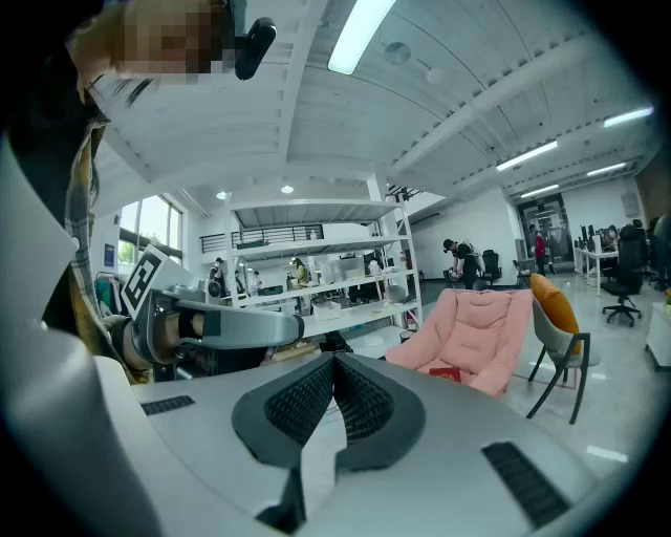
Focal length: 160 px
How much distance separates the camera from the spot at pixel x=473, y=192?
3.27 m from the camera.
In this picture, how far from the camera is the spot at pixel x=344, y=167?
The camera is 2.17 m from the spot at pixel x=344, y=167.
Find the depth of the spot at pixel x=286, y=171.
Estimated at 1.96 m.
